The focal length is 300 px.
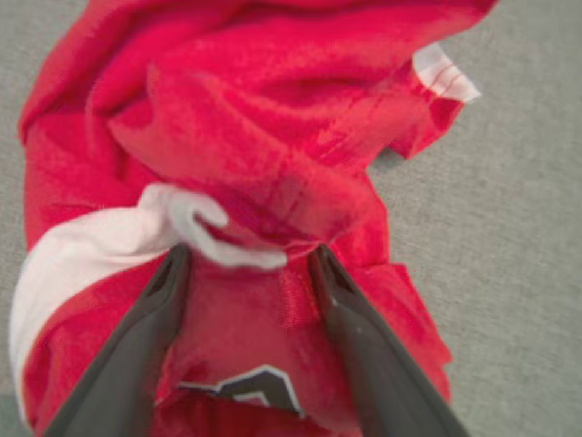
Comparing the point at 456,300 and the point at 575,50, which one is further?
the point at 575,50

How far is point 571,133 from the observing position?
13.9cm

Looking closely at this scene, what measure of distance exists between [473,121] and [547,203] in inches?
1.76

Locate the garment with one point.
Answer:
(247, 121)

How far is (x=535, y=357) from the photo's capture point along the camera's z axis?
0.115 meters

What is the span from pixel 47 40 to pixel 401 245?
0.549 feet

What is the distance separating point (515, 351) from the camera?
114 millimetres

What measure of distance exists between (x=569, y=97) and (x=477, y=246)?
0.294 feet

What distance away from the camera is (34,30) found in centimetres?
11.6

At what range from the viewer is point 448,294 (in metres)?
0.114

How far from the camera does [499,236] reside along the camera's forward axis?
0.121 m

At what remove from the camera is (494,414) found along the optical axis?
10.9cm

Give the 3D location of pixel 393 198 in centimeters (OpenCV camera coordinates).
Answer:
(3.8, -0.7, 11.7)

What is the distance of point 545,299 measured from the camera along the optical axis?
12.0 centimetres

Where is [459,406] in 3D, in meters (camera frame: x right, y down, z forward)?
(0.061, 0.068, 0.108)

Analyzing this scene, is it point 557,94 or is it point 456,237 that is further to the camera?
point 557,94

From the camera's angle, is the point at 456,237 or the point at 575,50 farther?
the point at 575,50
